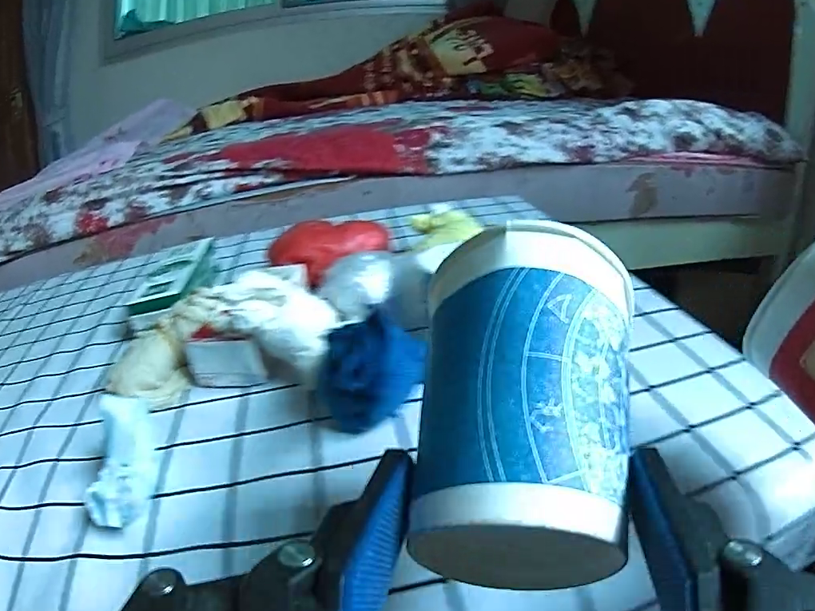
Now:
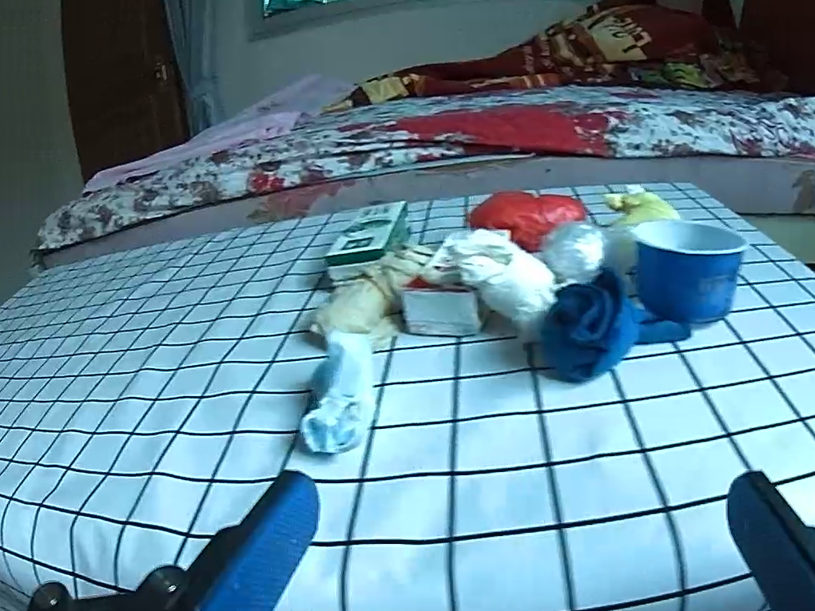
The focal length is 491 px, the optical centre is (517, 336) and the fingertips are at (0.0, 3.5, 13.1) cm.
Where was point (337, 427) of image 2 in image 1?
[117, 499]
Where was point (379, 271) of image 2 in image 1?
[170, 321]
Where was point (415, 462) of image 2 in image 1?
[194, 532]
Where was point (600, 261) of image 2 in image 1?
[385, 294]
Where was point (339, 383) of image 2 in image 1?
[115, 452]
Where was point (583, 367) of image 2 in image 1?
[358, 416]
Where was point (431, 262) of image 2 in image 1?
[219, 306]
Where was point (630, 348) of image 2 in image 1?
[411, 389]
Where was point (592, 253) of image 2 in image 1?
[375, 286]
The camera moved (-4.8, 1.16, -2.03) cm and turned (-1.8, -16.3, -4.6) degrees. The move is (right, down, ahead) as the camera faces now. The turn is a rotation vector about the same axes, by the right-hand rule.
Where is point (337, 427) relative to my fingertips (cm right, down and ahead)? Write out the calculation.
In image 1: (117, 499)
Lens distortion: too large to triangulate
Depth ≈ 23.1 cm
Right of the camera ≈ -9.0 cm
Down from the camera ≈ 4.6 cm
Offset = (right, down, depth) - fingertips = (-9.0, 4.6, 23.1) - (0.0, 3.5, 13.1) = (-9.0, 1.1, 10.0) cm
Is that point where the fingertips would close? no
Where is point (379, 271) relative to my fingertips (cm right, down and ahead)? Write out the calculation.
In image 1: (170, 321)
Lens distortion: too large to triangulate
Depth ≈ 34.7 cm
Right of the camera ≈ -10.2 cm
Down from the camera ≈ -4.7 cm
Offset = (right, down, depth) - fingertips = (-10.2, -4.7, 34.7) - (0.0, 3.5, 13.1) = (-10.2, -8.2, 21.6) cm
Is that point where the fingertips would close? no
